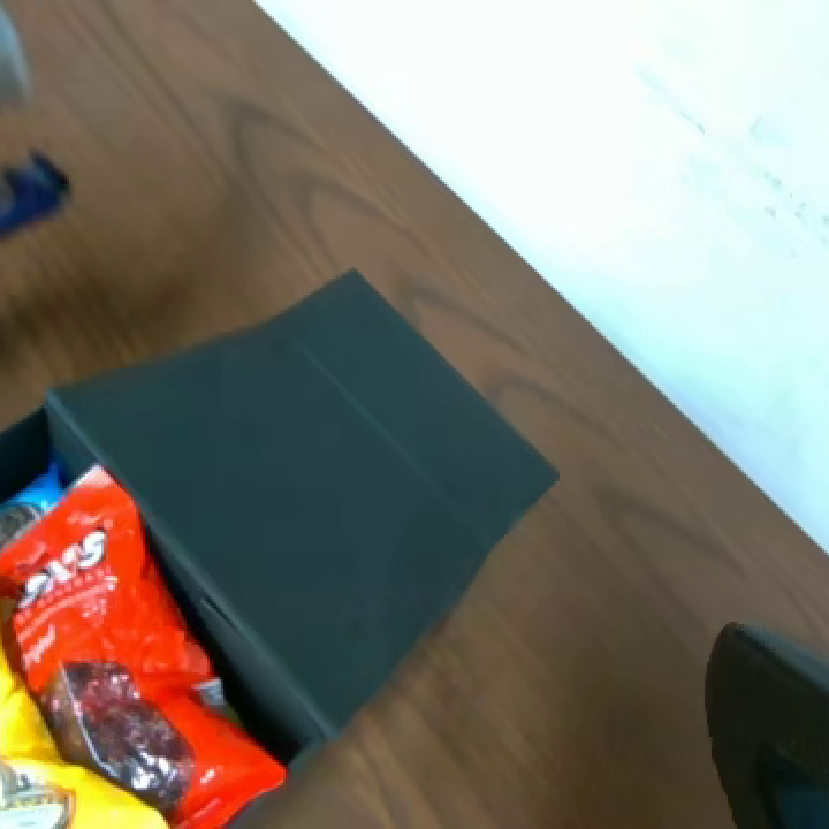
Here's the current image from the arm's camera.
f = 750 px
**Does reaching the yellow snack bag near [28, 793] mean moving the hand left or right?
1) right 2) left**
2) left

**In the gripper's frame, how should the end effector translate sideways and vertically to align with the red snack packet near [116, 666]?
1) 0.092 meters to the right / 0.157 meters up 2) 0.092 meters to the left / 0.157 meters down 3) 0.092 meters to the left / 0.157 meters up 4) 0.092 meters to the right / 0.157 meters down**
2) 0.092 meters to the left / 0.157 meters down

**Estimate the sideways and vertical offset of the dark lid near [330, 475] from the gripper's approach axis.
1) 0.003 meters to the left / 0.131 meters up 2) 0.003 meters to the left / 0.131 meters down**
2) 0.003 meters to the left / 0.131 meters down

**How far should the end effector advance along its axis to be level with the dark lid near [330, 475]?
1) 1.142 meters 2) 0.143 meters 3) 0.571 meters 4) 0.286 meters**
4) 0.286 meters

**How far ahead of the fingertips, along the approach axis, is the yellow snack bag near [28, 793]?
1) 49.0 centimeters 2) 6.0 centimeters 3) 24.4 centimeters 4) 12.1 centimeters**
4) 12.1 centimeters

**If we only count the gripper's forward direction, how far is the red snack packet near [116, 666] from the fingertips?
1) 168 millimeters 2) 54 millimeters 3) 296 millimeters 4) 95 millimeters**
1) 168 millimeters

